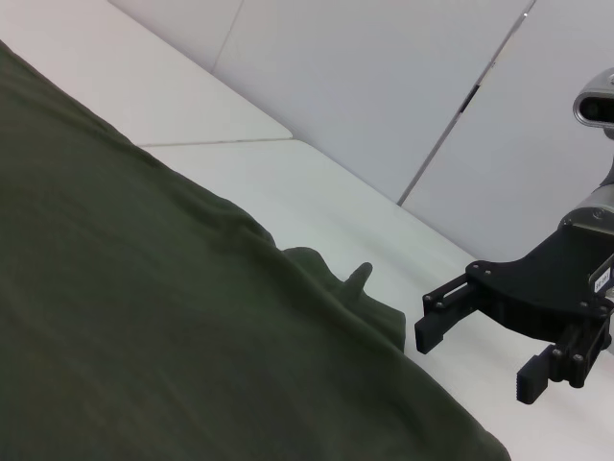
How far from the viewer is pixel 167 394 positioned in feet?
1.051

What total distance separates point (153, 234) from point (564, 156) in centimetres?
55.6

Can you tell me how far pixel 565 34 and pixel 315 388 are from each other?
58.1 cm

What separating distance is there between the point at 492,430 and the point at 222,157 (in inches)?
15.90

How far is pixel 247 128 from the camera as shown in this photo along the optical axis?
810mm

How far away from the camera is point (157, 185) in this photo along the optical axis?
0.521 metres

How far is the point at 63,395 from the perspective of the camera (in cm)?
28.7

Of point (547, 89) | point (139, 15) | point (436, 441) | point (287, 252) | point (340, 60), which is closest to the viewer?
point (436, 441)

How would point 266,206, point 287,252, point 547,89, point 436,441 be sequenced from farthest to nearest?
point 547,89, point 266,206, point 287,252, point 436,441

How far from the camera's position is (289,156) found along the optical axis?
805 mm

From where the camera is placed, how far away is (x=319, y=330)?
1.453ft

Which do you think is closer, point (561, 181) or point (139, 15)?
point (561, 181)

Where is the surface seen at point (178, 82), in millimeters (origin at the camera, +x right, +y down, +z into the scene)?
(-171, -215, 827)

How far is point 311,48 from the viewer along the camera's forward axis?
34.41 inches

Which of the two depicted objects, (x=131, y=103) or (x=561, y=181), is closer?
(x=131, y=103)

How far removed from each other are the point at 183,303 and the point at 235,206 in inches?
6.39

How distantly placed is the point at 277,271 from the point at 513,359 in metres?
0.278

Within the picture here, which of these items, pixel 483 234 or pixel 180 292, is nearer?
pixel 180 292

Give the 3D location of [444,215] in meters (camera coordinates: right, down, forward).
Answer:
(0.208, -0.027, 0.843)

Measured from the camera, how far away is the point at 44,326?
0.319 metres

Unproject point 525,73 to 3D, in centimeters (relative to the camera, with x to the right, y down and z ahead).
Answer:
(28.9, -20.7, 75.8)

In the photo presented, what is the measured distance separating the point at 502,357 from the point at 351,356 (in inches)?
8.73

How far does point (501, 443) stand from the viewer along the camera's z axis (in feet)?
1.410
